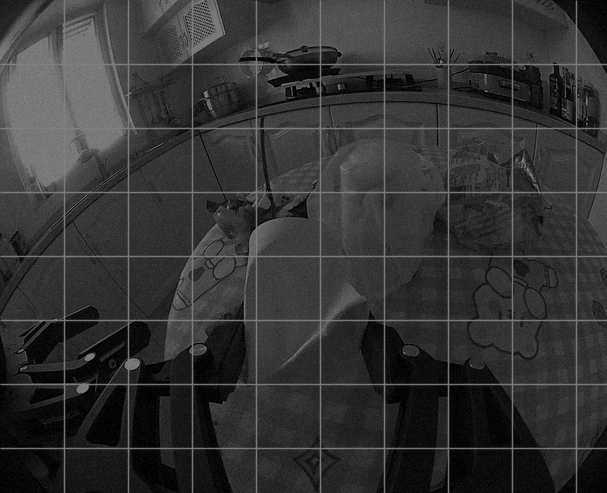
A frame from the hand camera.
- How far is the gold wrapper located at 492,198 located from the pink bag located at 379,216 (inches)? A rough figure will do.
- Best guess: 6in.
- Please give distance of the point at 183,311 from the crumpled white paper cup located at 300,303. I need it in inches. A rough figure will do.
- Around 6in.
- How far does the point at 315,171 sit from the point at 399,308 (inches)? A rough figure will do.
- I get 12in.
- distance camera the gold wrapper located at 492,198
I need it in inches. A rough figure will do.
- 6in, roughly.
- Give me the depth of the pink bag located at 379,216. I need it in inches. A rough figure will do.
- Roughly 5in from the viewpoint.
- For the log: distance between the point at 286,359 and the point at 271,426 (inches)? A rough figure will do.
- I get 3in.
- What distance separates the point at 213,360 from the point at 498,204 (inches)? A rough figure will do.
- Close to 9in.
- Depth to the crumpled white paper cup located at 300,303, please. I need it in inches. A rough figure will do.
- The depth is 4in.
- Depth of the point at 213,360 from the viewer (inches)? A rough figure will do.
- It's 3in away.
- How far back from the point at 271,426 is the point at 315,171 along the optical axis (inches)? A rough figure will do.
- It's 11in deeper.
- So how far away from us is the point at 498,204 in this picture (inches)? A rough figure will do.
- I'd estimate 6in.
